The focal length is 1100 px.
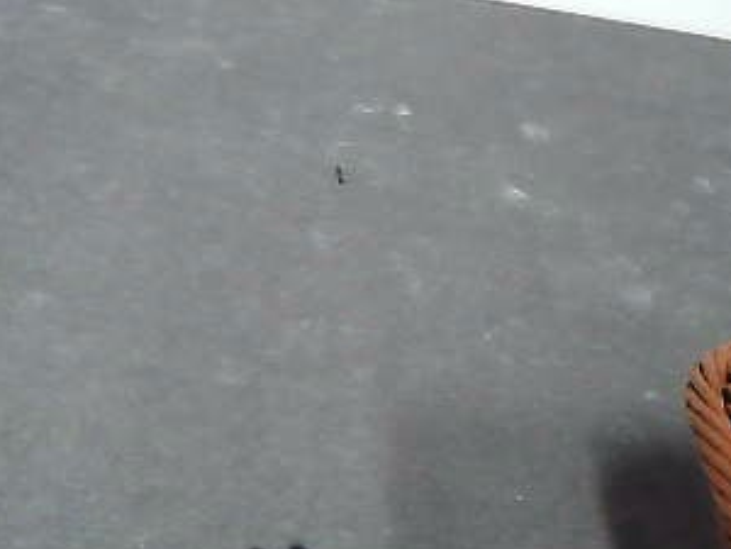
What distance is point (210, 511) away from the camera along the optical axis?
11.64 inches

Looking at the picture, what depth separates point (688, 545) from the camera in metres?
0.324

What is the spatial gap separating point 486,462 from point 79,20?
0.357 metres

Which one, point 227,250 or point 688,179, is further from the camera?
point 688,179

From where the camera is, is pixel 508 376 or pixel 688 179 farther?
pixel 688 179

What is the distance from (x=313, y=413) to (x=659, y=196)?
25.0 cm

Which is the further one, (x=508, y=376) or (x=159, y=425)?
(x=508, y=376)

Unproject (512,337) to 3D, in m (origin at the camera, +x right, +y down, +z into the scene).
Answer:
(0.053, 0.023, 0.399)

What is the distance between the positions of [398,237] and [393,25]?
254 millimetres

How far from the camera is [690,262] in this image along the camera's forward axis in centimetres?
47.3

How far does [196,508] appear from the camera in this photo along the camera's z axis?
0.969 feet

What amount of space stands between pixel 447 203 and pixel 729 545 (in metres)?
0.252

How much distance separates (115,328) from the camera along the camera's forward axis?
358 mm

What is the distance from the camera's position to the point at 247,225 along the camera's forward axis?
430 mm

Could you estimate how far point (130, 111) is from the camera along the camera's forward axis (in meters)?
0.495

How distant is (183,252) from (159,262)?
0.038ft

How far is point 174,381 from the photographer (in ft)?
1.115

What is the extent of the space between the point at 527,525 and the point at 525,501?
0.035 ft

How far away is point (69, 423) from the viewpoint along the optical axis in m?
0.314

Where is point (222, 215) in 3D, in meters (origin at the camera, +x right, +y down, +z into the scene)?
(-0.056, -0.023, 0.434)

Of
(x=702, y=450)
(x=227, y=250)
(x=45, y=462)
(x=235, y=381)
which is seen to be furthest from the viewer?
(x=227, y=250)

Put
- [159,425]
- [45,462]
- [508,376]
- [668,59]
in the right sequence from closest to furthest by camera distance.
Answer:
[45,462] → [159,425] → [508,376] → [668,59]

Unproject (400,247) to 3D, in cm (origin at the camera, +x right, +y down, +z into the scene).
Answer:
(1.4, -1.1, 44.0)
